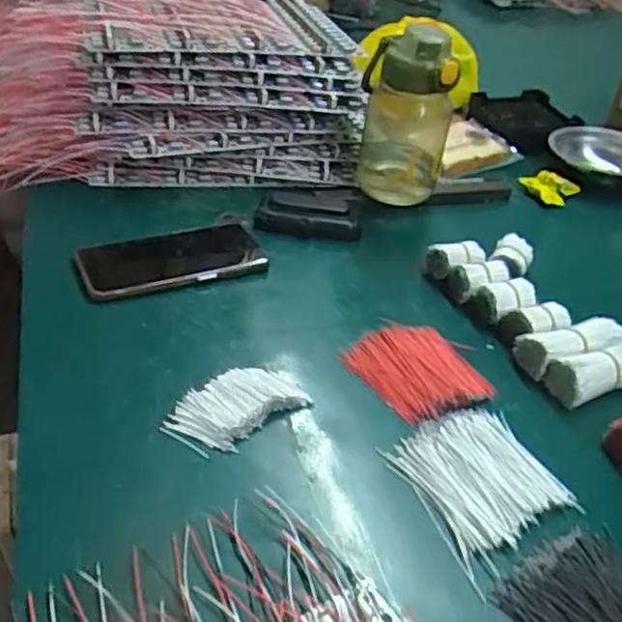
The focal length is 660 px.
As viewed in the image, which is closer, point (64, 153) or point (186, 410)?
point (186, 410)

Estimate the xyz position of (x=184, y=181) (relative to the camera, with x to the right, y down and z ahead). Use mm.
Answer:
(-138, -142, 716)

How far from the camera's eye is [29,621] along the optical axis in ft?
1.11

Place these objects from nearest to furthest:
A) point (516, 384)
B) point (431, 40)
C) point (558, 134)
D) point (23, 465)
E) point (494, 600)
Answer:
point (494, 600) → point (23, 465) → point (516, 384) → point (431, 40) → point (558, 134)

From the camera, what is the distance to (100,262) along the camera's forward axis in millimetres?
814

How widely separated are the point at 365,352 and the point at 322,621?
217 mm

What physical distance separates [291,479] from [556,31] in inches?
45.32

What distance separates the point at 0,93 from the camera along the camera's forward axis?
2.237ft

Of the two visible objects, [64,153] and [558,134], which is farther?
[558,134]

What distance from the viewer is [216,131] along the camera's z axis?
0.69 metres

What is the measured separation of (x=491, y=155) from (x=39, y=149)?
1.692 feet

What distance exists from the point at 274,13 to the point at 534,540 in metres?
0.62

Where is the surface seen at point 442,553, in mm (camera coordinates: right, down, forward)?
(80, 148, 398)

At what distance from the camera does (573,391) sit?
49.2 cm

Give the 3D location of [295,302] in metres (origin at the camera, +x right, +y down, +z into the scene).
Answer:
(-0.014, -0.007, 0.569)

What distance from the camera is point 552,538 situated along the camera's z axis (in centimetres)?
40.7

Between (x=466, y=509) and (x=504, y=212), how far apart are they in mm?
405

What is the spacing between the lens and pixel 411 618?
0.36 meters

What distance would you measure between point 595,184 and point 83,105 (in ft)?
1.89

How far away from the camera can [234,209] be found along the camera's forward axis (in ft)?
2.29

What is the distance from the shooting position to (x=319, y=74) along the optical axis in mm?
681

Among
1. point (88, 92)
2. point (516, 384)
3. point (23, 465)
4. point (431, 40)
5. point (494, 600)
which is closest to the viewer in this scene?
point (494, 600)

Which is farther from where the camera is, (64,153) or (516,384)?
(64,153)
